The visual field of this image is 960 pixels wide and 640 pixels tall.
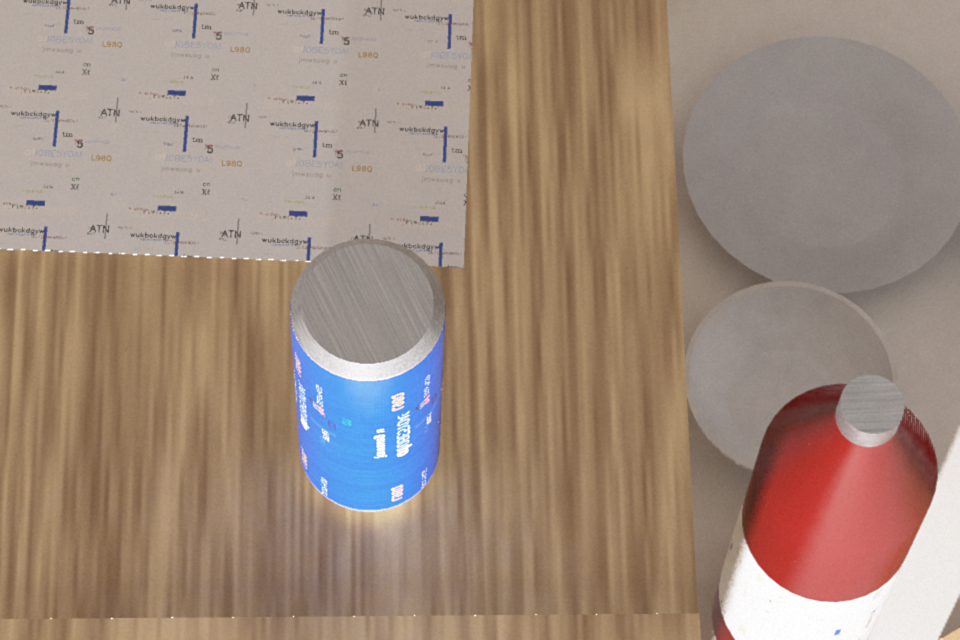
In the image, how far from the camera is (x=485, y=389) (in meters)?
1.147

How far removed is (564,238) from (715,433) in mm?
539

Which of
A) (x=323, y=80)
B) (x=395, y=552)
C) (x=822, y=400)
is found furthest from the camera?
(x=822, y=400)

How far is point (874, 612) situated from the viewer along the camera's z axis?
156.2cm

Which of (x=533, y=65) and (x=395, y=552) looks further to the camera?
(x=533, y=65)

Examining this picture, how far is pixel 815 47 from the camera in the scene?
180.2cm

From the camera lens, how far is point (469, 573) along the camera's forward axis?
3.662 feet

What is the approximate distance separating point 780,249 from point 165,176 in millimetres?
649

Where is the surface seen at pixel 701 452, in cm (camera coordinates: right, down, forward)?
(12.7, 7.6, 171.1)

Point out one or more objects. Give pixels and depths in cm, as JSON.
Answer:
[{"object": "can", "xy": [368, 372], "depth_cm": 100.5}, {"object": "plate", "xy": [825, 163], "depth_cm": 178.6}]

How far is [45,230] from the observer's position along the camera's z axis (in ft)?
3.837

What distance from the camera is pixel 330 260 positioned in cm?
102.0

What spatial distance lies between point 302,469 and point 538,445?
0.297 feet

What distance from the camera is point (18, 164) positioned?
1181 millimetres

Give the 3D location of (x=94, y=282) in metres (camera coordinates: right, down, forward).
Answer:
(-0.150, -0.015, 1.161)

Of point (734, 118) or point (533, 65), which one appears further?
point (734, 118)

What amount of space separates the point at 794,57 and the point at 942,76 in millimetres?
94

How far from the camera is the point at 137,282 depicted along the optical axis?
1.162 metres
